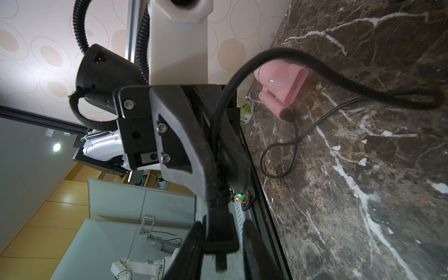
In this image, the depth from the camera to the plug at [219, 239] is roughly 8 cm.
